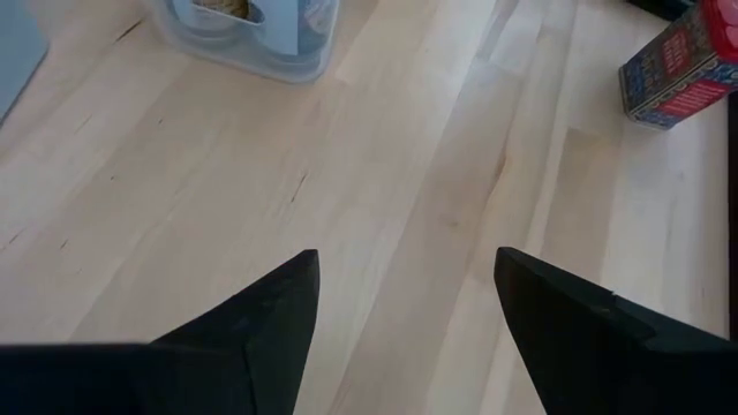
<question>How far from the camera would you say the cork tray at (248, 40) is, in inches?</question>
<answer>Around 10.2 in</answer>
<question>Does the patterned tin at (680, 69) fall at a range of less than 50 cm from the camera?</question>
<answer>Yes</answer>
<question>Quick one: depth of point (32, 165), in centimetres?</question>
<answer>Around 22.6 cm</answer>
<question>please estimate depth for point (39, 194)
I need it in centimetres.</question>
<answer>Around 22.1 cm</answer>
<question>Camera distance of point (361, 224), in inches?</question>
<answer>Around 9.8 in</answer>
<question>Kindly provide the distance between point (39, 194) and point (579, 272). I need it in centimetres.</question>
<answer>Around 35.0 cm</answer>
